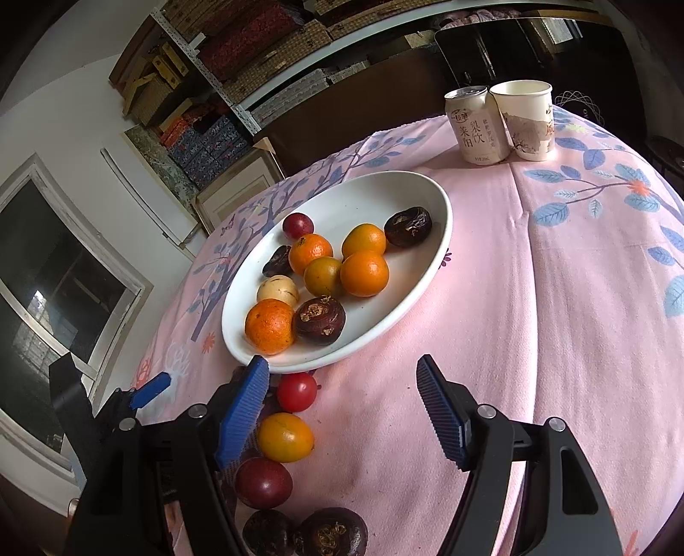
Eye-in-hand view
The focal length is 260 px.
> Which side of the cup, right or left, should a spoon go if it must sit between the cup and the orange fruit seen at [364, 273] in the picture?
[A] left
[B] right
[A] left
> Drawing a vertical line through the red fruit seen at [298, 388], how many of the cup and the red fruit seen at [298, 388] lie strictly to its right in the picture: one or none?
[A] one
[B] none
[A] one
